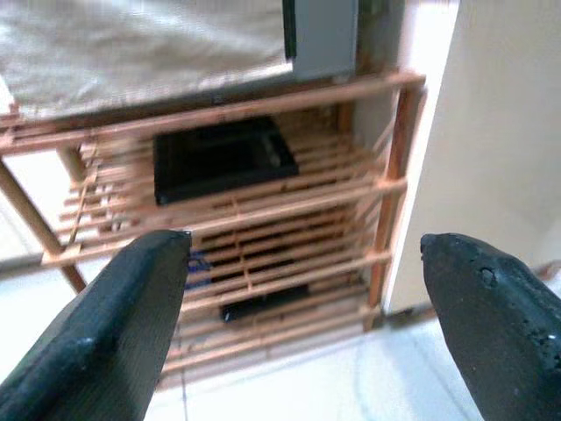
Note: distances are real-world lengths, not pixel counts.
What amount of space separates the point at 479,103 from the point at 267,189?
1.193ft

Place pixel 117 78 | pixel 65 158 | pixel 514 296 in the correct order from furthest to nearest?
pixel 65 158 > pixel 117 78 > pixel 514 296

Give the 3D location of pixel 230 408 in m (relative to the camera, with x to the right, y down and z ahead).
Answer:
(-0.113, 0.443, 0.762)

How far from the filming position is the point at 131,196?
0.66 m

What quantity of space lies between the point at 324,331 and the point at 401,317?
8.07 inches

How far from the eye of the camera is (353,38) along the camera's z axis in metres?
0.48

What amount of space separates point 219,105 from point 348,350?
66.2 cm

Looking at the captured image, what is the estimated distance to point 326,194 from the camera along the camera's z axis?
634 millimetres

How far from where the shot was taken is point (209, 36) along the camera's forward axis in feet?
1.36

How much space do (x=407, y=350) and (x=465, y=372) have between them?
85.8 centimetres

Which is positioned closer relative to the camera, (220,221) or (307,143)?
(220,221)

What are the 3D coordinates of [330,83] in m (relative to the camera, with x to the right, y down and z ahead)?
(0.069, -0.174, 0.506)

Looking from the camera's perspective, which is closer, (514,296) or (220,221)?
(514,296)

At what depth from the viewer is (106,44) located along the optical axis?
390 millimetres

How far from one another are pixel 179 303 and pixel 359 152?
0.67 metres

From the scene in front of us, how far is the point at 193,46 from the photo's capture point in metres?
0.41

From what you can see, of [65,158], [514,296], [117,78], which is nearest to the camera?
[514,296]

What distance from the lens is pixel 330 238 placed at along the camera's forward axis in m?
0.82

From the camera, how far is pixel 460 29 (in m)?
0.46

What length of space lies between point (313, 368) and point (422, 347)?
267 millimetres

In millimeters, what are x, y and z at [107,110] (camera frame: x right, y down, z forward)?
(-211, -115, 425)

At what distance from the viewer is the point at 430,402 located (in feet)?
2.45

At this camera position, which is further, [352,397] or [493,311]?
[352,397]
